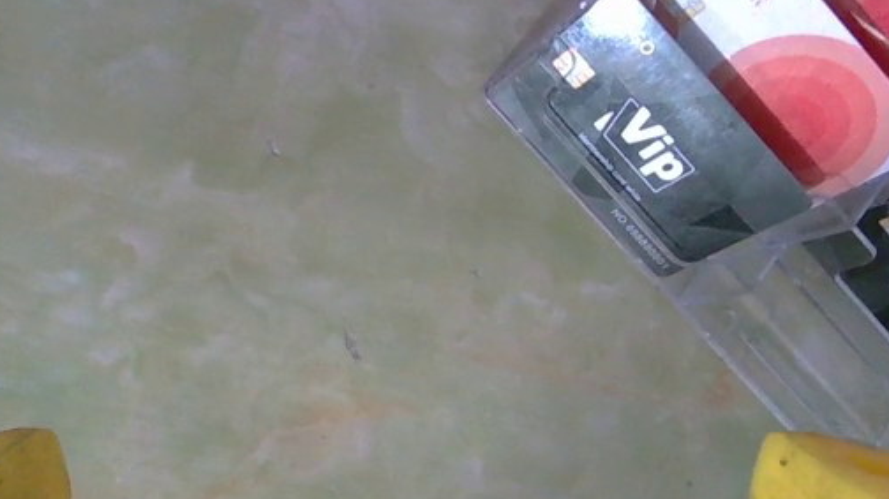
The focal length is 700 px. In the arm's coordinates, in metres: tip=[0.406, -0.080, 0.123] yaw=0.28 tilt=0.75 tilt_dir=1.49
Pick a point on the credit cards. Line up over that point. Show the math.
Credit cards: pixel (752, 74)
Where the gripper would land: (288, 375)
Error right in the image: about 0.119 m
Error up in the image: about 0.085 m
Image right, in the arm's axes = (cos(yaw), sin(yaw)) = (cos(0.28), sin(0.28)) = (0.961, 0.276)
Image up, in the arm's axes = (-sin(yaw), cos(yaw)) = (-0.276, 0.961)
Move = error right * image right + error up * image up = 0.119 * (0.961, 0.276) + 0.085 * (-0.276, 0.961) = (0.091, 0.115) m
Target = tip + move = (0.406, -0.080) + (0.091, 0.115) = (0.497, 0.035) m
Distance to move = sqrt(0.091^2 + 0.115^2) = 0.147 m
Lined up before the move (within 0.02 m)? 0.147 >= 0.02, so no
